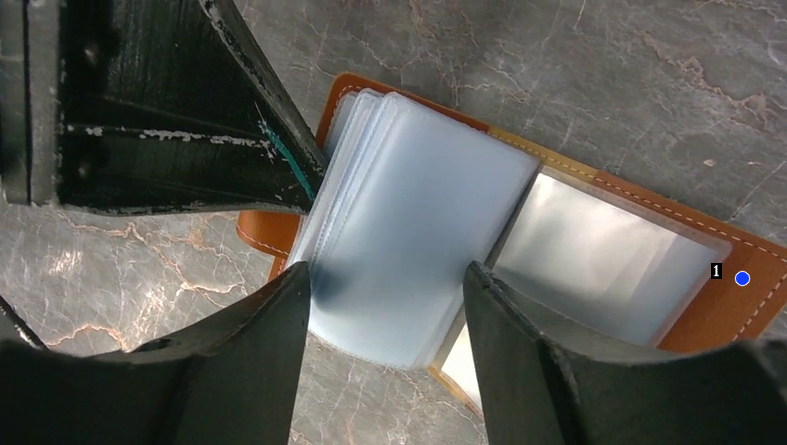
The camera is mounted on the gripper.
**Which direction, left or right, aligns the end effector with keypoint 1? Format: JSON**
{"result": "right"}

